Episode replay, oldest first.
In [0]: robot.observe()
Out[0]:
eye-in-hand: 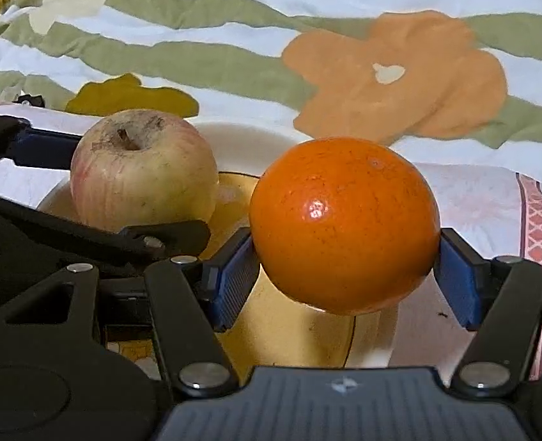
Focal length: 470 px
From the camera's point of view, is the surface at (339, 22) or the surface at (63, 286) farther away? surface at (339, 22)
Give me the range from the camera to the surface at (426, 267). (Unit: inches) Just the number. 4.8
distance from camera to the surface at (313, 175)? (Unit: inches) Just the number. 4.9
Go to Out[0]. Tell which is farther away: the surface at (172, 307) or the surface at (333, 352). surface at (333, 352)
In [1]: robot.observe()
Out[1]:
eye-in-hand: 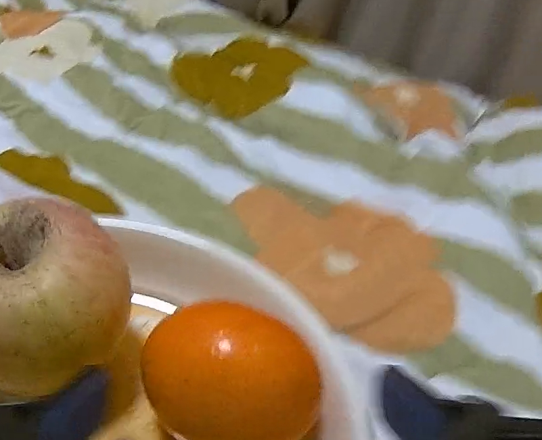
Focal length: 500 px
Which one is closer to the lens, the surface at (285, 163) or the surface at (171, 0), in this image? surface at (285, 163)
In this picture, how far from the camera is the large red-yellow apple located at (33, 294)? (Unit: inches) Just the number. 5.5
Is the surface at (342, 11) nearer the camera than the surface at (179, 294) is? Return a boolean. false
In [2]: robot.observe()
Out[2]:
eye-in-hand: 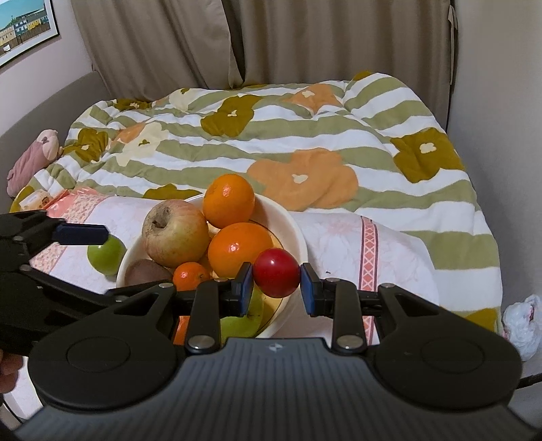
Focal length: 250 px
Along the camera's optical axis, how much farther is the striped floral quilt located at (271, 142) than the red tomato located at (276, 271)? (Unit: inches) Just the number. 24.1
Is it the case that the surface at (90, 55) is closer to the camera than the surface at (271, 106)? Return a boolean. false
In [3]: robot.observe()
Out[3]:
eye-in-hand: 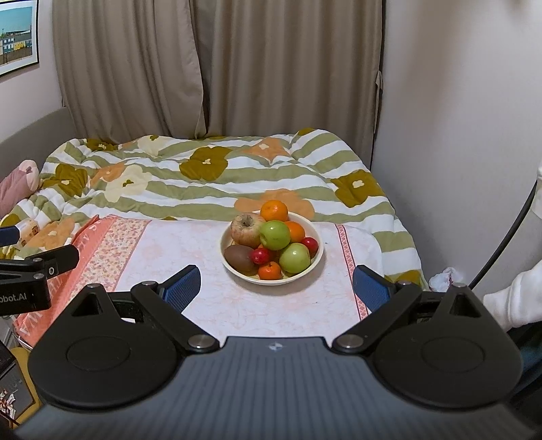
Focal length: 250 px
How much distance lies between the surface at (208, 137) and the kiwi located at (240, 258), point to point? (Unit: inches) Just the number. 46.2
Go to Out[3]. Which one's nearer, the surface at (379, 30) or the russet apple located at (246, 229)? russet apple located at (246, 229)
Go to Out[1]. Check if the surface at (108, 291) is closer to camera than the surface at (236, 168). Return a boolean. true
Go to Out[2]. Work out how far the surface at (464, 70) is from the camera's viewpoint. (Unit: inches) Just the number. 28.3
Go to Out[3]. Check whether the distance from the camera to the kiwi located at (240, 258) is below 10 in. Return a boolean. false
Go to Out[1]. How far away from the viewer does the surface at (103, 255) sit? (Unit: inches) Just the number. 6.2
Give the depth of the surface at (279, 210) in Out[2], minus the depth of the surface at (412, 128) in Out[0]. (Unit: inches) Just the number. -9.1
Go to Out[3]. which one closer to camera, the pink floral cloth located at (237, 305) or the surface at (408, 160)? pink floral cloth located at (237, 305)
